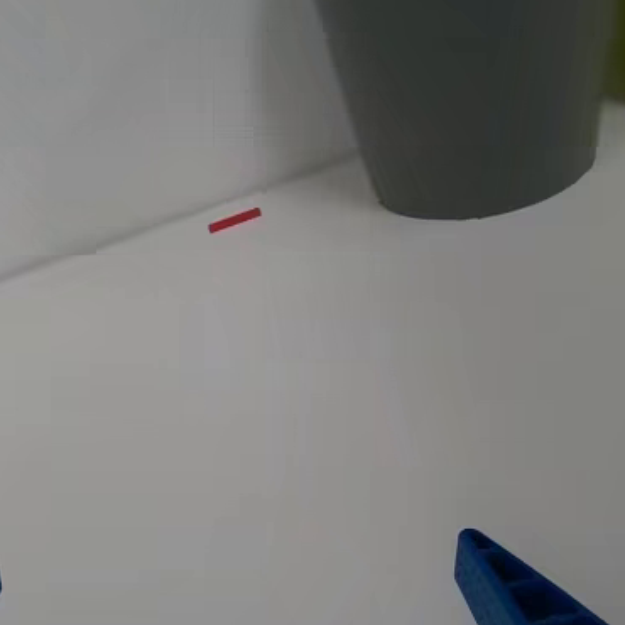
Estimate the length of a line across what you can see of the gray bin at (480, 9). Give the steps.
Physical size ~ 17.1 cm
Opposite edges: (321, 21), (612, 21)
Size in the image = 612 - 321 = 291 px
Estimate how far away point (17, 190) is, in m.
0.565
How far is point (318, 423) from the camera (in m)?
0.333
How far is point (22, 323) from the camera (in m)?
0.531
